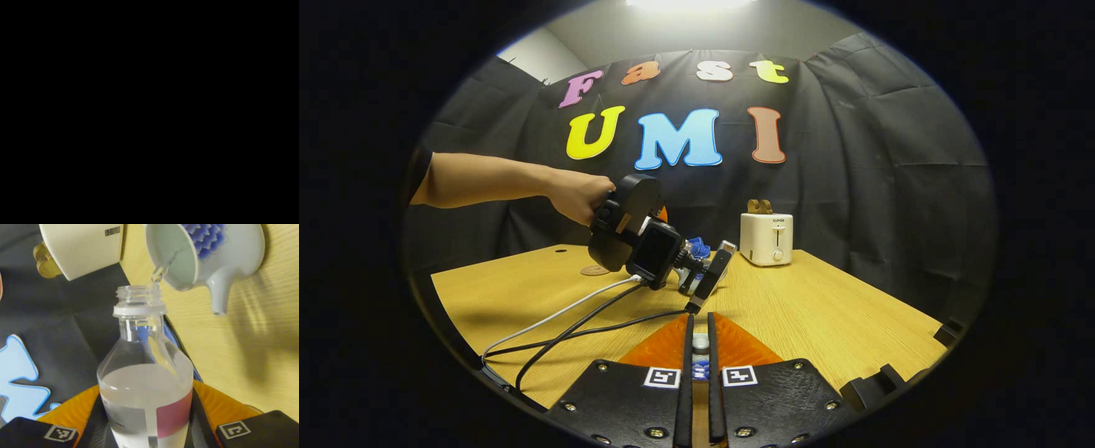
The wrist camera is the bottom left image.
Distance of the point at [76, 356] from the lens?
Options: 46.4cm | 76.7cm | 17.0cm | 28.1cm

46.4cm

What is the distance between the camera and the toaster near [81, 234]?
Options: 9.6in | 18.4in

9.6in

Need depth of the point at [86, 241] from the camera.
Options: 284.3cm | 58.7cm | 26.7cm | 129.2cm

26.7cm

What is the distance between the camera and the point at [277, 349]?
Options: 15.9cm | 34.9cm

15.9cm

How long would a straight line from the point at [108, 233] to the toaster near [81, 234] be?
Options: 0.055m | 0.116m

0.055m

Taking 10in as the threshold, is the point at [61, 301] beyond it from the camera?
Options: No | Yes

Yes

